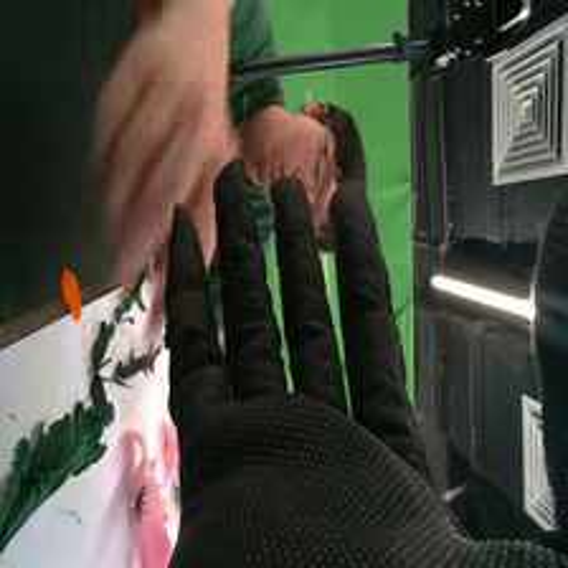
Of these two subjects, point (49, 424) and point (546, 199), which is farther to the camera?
point (546, 199)

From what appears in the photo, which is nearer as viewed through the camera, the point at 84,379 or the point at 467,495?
the point at 84,379

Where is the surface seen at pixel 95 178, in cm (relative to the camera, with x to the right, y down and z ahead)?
(-15.3, -4.6, 22.7)

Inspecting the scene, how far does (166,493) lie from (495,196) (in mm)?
2192

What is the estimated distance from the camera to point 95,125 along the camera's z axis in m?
0.23

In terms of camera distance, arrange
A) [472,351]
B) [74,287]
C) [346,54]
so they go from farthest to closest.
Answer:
1. [472,351]
2. [346,54]
3. [74,287]

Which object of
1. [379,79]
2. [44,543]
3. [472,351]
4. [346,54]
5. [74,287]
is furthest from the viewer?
[472,351]

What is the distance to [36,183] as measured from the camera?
0.538 ft

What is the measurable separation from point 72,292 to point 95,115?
0.305ft

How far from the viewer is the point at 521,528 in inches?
82.62

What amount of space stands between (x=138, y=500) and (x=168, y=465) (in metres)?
0.09

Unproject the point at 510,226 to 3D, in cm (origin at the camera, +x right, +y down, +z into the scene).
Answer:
(140.5, -19.4, 177.9)

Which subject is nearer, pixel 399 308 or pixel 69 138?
pixel 69 138

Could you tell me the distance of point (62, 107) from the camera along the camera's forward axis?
0.629 ft

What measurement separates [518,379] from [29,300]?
7.697 ft

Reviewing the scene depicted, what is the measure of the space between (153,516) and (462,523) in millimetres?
3136

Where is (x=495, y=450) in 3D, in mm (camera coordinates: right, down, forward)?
(1477, 669, 2007)

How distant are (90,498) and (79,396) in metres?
0.04

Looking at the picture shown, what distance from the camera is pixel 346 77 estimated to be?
1.42 meters

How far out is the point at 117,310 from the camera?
0.25 meters

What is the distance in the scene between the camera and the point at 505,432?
1922 millimetres

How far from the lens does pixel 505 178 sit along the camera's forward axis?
1.76 meters

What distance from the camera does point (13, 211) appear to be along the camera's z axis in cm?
14.7
